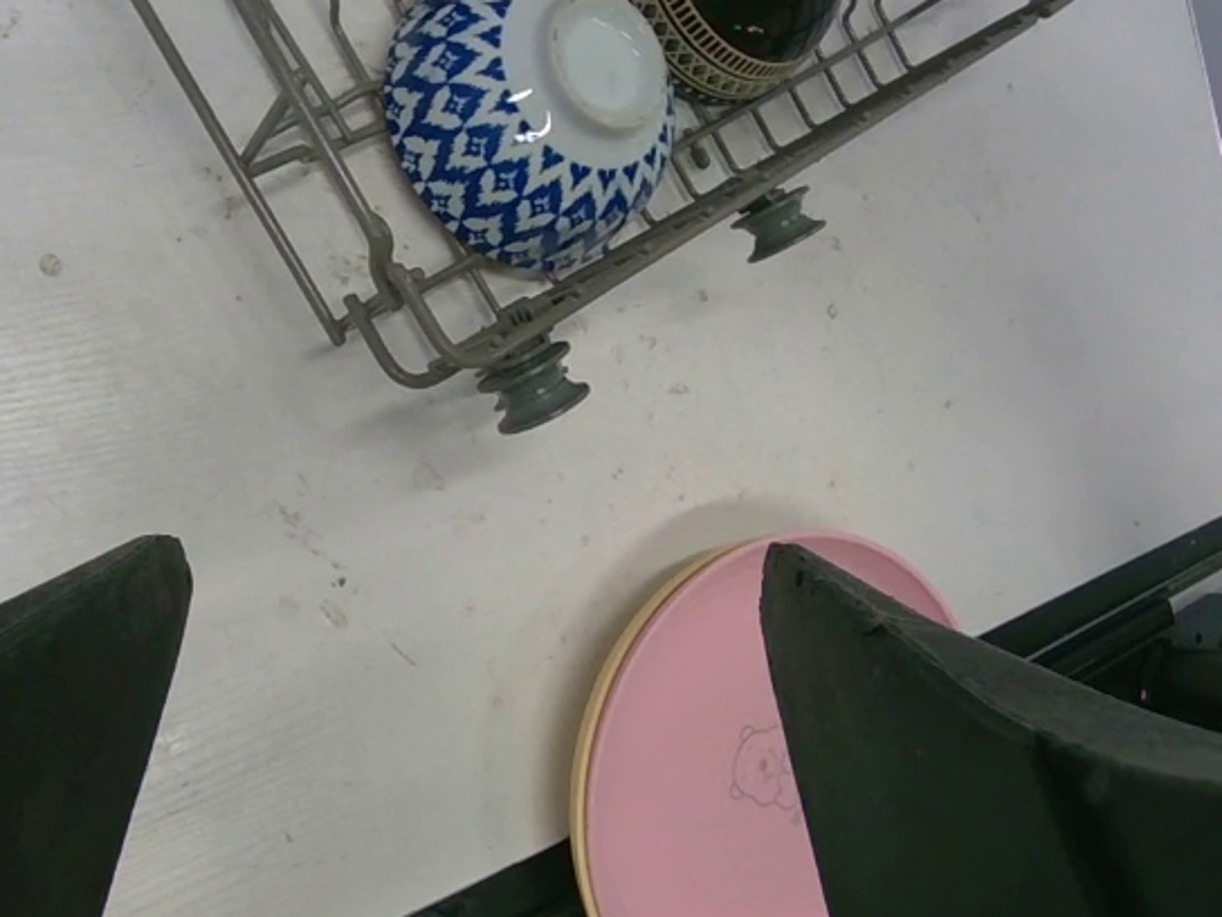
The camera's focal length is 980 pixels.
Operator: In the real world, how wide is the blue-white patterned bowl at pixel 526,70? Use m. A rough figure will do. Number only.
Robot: 0.10
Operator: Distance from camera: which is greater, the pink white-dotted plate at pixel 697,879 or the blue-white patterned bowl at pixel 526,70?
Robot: pink white-dotted plate
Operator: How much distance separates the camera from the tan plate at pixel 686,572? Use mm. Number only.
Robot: 370
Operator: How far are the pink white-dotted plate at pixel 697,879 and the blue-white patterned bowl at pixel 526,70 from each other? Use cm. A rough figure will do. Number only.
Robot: 31
